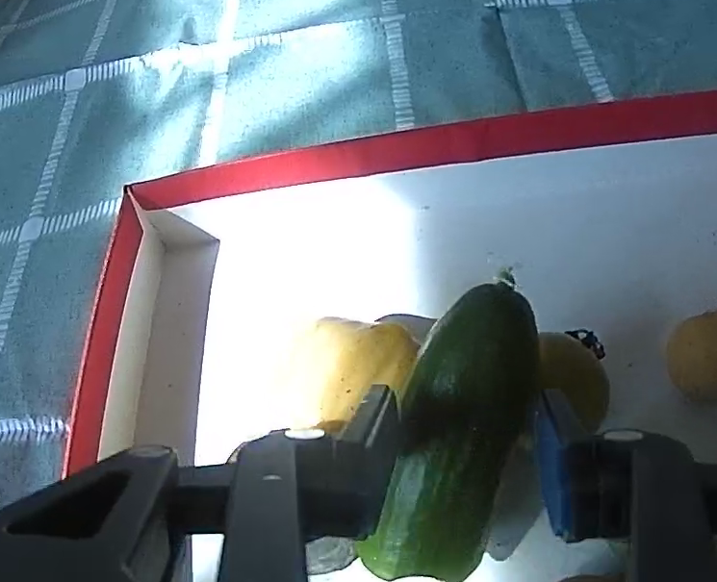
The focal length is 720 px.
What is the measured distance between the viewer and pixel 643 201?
0.804ft

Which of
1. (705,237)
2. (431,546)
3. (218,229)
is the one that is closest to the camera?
(431,546)

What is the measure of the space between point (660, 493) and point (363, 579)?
0.411 feet

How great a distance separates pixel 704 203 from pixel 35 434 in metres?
0.26

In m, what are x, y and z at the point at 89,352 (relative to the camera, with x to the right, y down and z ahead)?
(-0.088, 0.021, 0.221)

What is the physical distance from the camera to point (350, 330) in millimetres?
210

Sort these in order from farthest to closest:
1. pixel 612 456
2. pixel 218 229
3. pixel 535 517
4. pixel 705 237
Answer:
pixel 218 229, pixel 705 237, pixel 535 517, pixel 612 456

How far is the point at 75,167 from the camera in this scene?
0.33 meters

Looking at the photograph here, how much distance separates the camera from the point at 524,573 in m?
0.18

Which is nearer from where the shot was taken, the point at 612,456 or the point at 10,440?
the point at 612,456

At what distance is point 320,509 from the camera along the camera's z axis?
9.8cm

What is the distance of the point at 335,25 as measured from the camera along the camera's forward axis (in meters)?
0.35

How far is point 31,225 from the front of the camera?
1.025ft

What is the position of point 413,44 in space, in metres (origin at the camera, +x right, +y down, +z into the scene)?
(0.025, -0.121, 0.338)

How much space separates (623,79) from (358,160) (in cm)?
13.4

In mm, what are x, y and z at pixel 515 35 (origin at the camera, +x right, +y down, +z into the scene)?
(74, -124, 327)

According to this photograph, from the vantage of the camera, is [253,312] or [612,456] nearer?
[612,456]

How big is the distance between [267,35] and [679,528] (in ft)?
1.13

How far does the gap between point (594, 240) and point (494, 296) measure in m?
0.10

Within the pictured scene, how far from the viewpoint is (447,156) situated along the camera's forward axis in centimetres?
25.3

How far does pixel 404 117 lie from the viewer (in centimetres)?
30.7

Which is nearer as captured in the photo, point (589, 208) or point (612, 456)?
point (612, 456)

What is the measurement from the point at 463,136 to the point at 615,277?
73 mm
